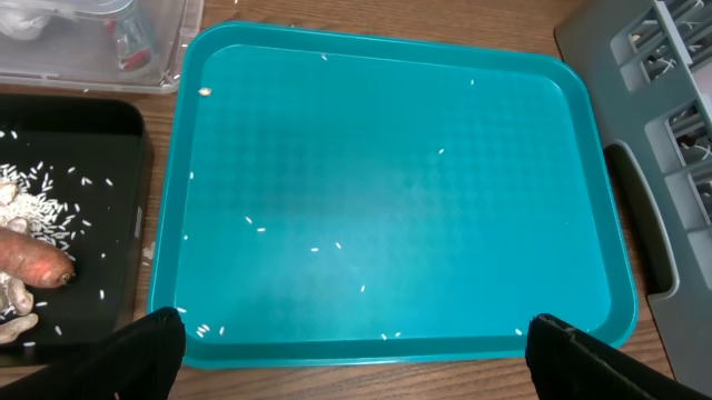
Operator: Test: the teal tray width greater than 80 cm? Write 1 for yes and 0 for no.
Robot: 0
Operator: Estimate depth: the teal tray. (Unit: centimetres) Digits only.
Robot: 34.5
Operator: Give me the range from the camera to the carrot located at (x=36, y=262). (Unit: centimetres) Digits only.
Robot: 24.2
